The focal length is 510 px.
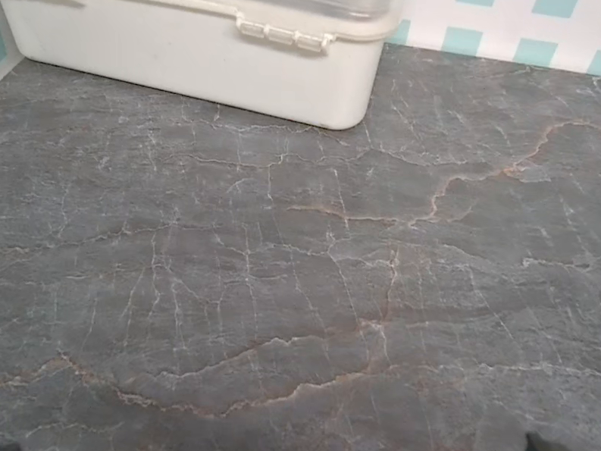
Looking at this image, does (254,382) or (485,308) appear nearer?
(254,382)

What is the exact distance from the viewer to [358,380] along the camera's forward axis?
0.218 meters

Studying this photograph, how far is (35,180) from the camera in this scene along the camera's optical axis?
273 millimetres

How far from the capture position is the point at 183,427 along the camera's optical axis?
197 millimetres

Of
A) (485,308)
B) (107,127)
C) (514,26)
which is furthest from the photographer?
(514,26)

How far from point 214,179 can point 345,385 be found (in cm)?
13.1

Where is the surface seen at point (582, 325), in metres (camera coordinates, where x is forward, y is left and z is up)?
(0.247, -0.128, -0.042)

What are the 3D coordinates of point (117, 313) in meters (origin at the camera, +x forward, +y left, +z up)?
(0.226, 0.083, -0.037)

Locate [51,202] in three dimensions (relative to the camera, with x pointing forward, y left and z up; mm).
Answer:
(264, 135, 12)

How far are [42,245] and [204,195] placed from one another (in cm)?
8.6

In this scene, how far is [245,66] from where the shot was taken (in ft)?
0.936

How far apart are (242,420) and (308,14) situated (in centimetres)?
18.0

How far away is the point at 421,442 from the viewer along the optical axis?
0.669 ft

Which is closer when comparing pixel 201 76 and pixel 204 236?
pixel 204 236

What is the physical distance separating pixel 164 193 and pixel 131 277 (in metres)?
0.054

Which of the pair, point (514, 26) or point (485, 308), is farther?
point (514, 26)

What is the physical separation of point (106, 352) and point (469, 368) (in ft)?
0.507

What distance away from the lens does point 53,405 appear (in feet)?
0.644

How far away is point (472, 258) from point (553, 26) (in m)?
0.245

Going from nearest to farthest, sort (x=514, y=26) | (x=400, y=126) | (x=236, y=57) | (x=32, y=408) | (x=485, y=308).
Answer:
(x=32, y=408) < (x=485, y=308) < (x=236, y=57) < (x=400, y=126) < (x=514, y=26)

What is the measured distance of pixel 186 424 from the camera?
0.198 m

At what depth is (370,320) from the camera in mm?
237

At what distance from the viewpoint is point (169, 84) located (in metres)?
0.312
